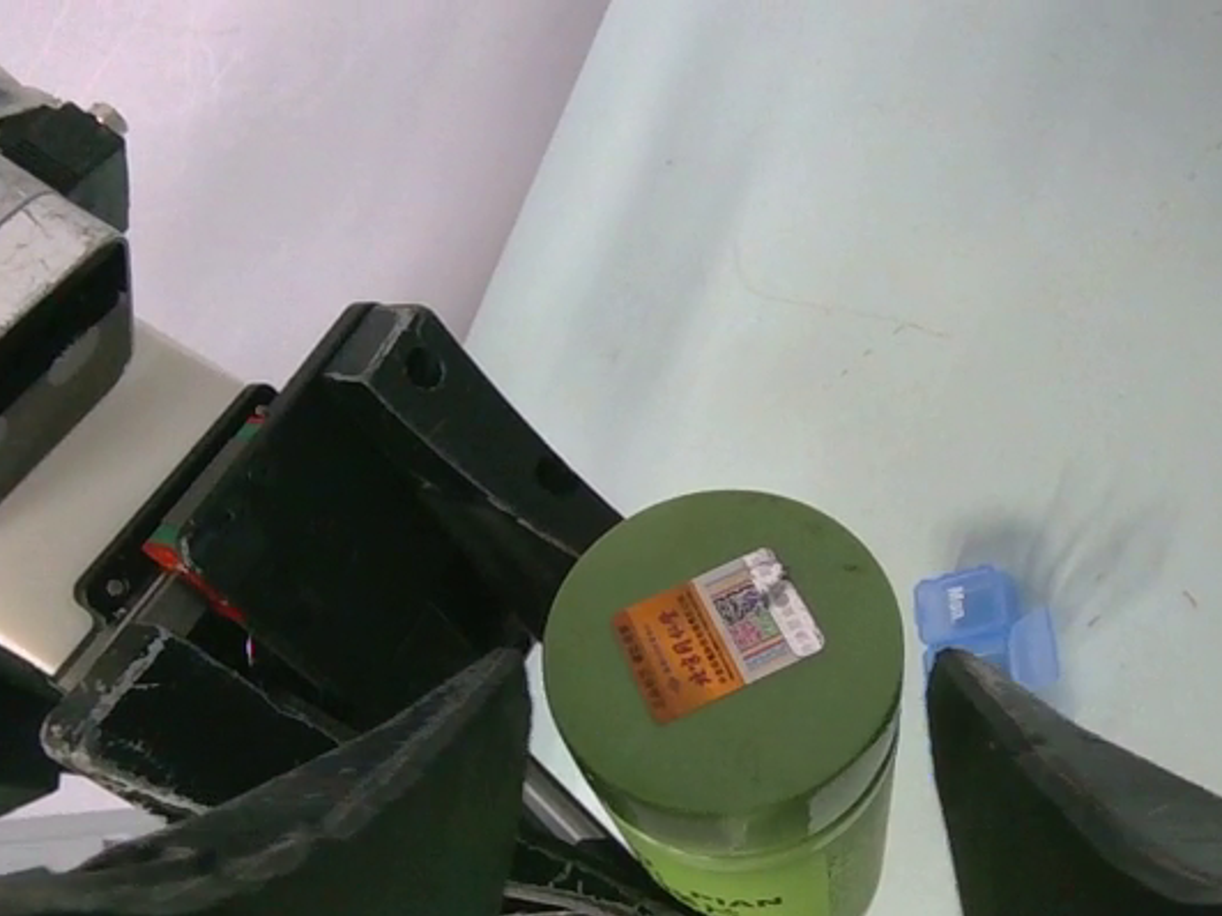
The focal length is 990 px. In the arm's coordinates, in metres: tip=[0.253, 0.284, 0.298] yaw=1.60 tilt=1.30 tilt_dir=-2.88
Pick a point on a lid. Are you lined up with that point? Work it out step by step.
Lid: pixel (749, 749)
Where the gripper would land if lowered straight down: (729, 670)
Gap right in the picture: about 0.016 m
Gap up in the picture: about -0.014 m
Picture right, in the arm's axes = (cos(yaw), sin(yaw)) = (cos(1.60), sin(1.60)) = (-0.029, 1.000)
Picture up, in the arm's axes = (-sin(yaw), cos(yaw)) = (-1.000, -0.029)
Move = gap right * picture right + gap up * picture up = 0.016 * (-0.029, 1.000) + (-0.014) * (-1.000, -0.029) = (0.014, 0.016) m
Target = tip + move = (0.253, 0.284) + (0.014, 0.016) = (0.267, 0.300) m
Length of the move = sqrt(0.014^2 + 0.016^2) = 0.021 m
Lined up (within 0.02 m)? 0.021 >= 0.02, so no
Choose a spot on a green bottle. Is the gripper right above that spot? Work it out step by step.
Green bottle: pixel (721, 645)
Where the gripper would land if lowered straight down: (729, 670)
Gap right in the picture: about 0.011 m
Gap up in the picture: about 0.000 m
Picture right, in the arm's axes = (cos(yaw), sin(yaw)) = (cos(1.60), sin(1.60)) = (-0.029, 1.000)
Picture up, in the arm's axes = (-sin(yaw), cos(yaw)) = (-1.000, -0.029)
Move = gap right * picture right + gap up * picture up = 0.011 * (-0.029, 1.000) + 0.000 * (-1.000, -0.029) = (0.000, 0.011) m
Target = tip + move = (0.253, 0.284) + (0.000, 0.011) = (0.253, 0.295) m
Length of the move = sqrt(0.000^2 + 0.011^2) = 0.011 m
Lined up (within 0.02 m)? 0.011 < 0.02, so yes
